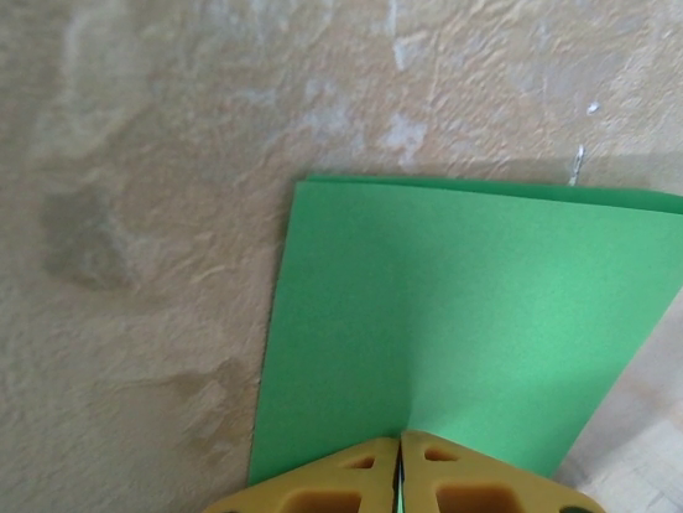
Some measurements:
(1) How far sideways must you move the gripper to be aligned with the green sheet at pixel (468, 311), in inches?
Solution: right: 0.5 in
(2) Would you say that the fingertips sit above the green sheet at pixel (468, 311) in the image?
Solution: no
